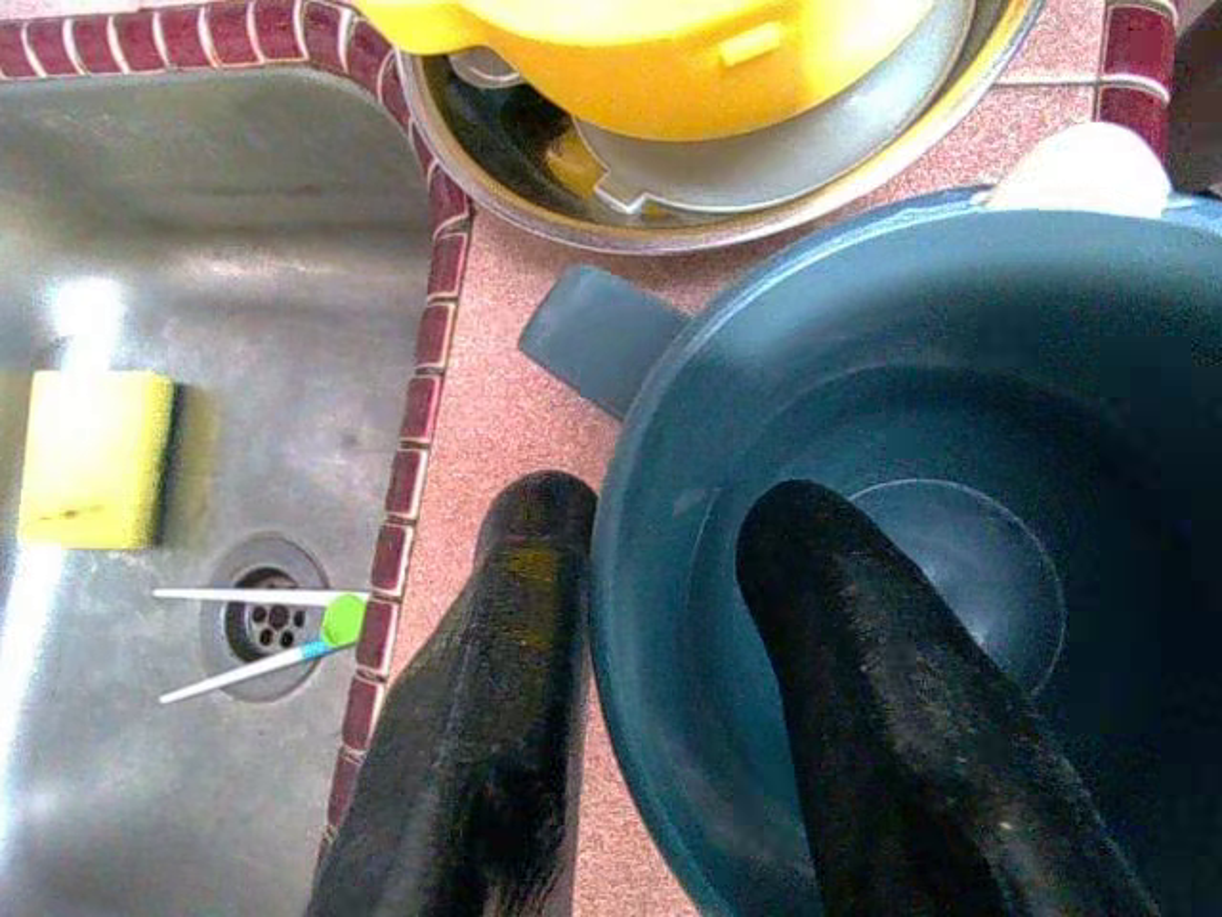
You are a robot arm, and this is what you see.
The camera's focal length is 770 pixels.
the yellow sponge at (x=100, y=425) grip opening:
72mm
